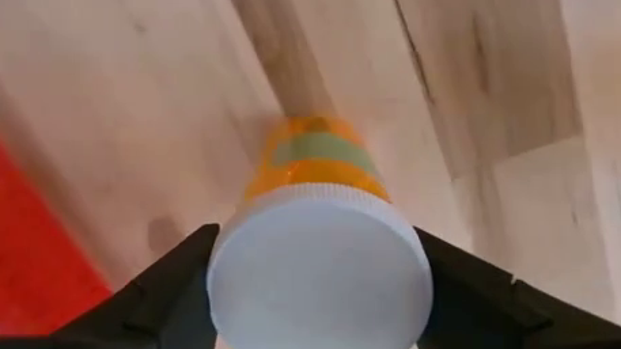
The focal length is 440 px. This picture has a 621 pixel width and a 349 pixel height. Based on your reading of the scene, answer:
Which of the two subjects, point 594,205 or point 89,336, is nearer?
point 89,336

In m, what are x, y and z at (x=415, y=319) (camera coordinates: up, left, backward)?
(-0.028, -0.020, -0.088)

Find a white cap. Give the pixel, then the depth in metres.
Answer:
[322,277], 0.084 metres

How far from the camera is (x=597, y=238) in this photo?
17.3cm

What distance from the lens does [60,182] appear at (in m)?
0.160

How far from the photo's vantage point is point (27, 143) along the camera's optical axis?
153 mm

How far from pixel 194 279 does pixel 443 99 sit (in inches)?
4.14

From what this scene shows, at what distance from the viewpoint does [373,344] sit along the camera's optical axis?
3.58 inches

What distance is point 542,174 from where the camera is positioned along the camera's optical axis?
6.33 inches

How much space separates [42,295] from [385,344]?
0.378 feet

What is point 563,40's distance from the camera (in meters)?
0.140

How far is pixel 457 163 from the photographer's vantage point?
158mm

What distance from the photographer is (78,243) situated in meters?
0.172

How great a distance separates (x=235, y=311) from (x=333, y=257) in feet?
0.074

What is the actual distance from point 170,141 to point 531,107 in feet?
0.401

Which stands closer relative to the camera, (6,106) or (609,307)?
(6,106)

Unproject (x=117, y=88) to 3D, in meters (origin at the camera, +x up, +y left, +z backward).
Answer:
(0.029, 0.066, -0.144)

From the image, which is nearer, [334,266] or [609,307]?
[334,266]
